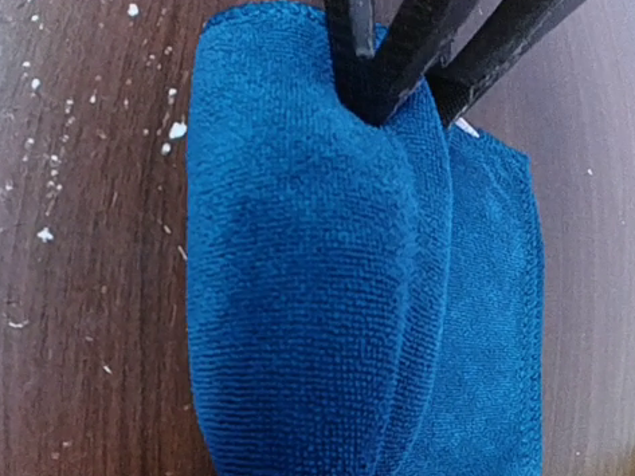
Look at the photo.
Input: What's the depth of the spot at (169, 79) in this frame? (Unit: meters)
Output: about 0.117 m
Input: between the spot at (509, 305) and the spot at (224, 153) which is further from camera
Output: the spot at (509, 305)
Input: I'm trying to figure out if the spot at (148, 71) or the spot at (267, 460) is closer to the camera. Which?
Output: the spot at (267, 460)
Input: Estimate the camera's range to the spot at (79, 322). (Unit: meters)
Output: about 0.097 m
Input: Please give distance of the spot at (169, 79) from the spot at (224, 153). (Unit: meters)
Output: about 0.040 m
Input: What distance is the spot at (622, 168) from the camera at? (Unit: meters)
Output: about 0.267 m
